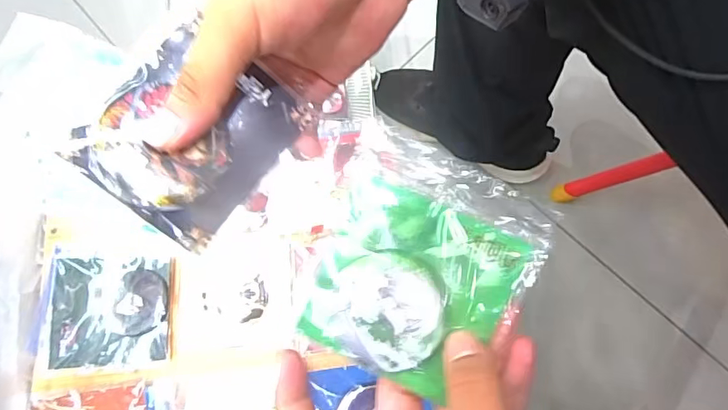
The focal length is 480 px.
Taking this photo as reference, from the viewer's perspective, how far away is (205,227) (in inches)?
8.36

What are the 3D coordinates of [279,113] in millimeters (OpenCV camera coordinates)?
(-42, -45, 236)

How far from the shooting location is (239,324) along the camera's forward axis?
1.336ft

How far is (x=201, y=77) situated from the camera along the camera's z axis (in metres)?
0.20

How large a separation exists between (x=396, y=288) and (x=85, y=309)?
0.31 metres

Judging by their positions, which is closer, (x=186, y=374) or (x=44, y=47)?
(x=44, y=47)

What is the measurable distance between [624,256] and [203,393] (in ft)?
2.03

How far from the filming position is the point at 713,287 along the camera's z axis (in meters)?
0.69

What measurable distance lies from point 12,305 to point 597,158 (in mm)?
762

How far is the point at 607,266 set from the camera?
28.08 inches

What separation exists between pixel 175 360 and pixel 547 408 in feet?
1.57

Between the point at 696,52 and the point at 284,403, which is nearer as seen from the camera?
the point at 284,403

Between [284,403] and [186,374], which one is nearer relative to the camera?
[284,403]

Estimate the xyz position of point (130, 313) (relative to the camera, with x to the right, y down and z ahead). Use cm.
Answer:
(-19.7, 9.1, 40.4)

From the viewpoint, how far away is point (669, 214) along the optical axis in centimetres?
71.5

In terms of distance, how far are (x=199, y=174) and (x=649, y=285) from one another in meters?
0.70

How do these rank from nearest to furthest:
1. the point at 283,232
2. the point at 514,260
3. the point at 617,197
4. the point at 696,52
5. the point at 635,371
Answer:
the point at 514,260, the point at 696,52, the point at 283,232, the point at 635,371, the point at 617,197

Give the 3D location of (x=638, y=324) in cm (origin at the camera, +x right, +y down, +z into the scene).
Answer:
(39.4, 17.1, 68.7)

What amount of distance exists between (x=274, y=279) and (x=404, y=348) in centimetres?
21.6

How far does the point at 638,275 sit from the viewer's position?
70.5cm

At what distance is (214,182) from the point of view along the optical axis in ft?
0.70

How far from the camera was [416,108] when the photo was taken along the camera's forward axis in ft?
2.34

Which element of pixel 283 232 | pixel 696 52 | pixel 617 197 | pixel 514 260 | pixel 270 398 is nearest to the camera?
pixel 514 260
